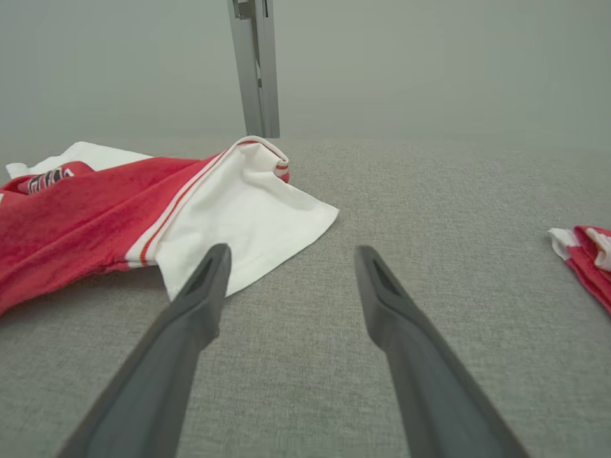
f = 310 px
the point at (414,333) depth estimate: 77 mm
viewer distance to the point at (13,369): 157 mm
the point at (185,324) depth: 77 mm
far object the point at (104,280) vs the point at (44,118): the point at (44,118)
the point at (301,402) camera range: 148 mm
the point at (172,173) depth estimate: 219 mm
